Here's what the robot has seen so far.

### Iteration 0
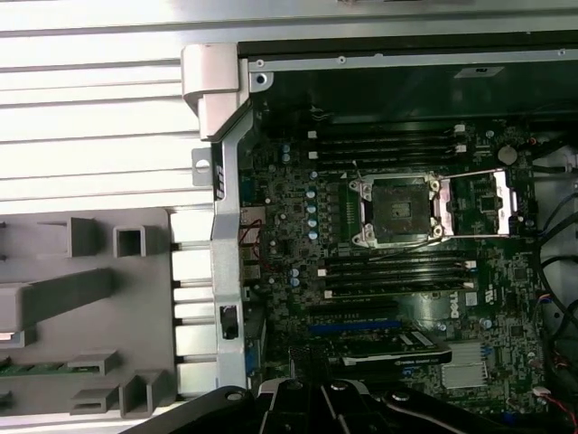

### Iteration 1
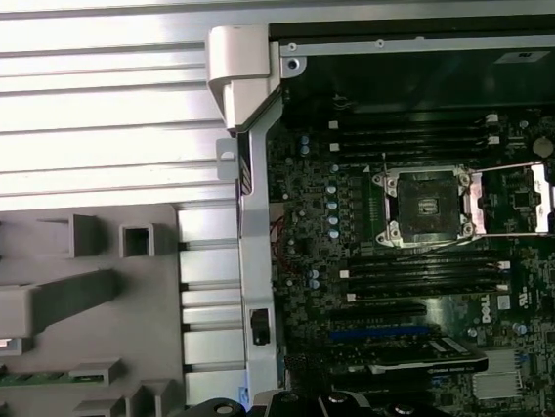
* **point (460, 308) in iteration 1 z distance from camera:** 0.359 m
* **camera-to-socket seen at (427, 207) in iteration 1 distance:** 0.362 m
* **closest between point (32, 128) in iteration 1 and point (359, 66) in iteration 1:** point (359, 66) in iteration 1
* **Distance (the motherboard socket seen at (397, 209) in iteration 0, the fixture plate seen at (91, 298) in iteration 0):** 0.311 m
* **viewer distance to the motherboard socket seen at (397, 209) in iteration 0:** 0.364 m
